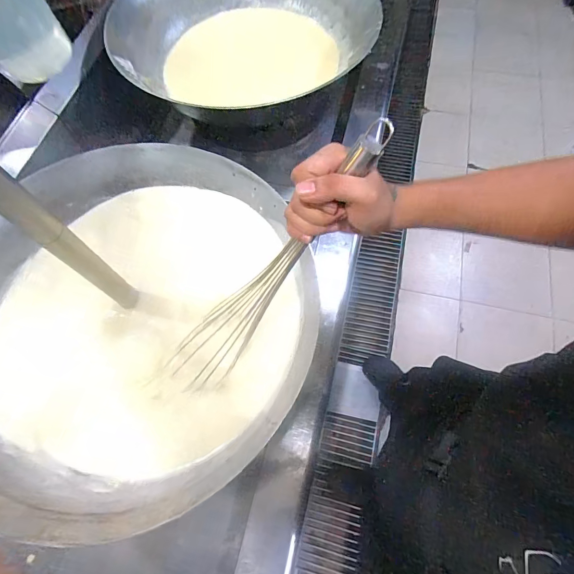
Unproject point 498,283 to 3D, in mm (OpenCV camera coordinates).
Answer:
(915, -16, 1578)

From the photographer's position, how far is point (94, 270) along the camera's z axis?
531 mm

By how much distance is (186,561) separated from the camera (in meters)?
0.668

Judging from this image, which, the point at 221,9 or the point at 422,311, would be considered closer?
the point at 221,9

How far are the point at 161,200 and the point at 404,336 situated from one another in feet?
4.138

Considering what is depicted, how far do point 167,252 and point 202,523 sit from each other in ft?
1.717

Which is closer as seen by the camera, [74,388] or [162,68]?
[74,388]

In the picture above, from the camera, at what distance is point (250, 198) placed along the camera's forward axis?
0.725 m

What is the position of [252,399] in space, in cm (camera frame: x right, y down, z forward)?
(-5.6, 18.4, 59.5)

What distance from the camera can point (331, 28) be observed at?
3.597 feet

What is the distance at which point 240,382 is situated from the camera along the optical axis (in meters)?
0.597

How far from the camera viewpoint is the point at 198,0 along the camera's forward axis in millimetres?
1058

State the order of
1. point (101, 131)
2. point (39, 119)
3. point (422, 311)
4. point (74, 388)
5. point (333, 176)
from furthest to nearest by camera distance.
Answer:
point (422, 311), point (101, 131), point (39, 119), point (74, 388), point (333, 176)

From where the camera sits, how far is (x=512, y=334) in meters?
1.602

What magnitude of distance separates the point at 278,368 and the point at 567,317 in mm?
1535

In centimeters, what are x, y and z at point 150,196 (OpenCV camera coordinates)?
(-29.0, -19.1, 77.2)

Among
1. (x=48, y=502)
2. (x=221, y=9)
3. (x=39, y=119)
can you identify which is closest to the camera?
(x=48, y=502)

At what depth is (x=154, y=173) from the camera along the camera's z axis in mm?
763

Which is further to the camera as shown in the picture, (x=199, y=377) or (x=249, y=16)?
(x=249, y=16)

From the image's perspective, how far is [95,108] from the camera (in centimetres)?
90.3

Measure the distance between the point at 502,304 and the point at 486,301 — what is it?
69mm

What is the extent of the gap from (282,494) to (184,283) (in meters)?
0.442

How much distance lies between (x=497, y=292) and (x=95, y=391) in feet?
5.178
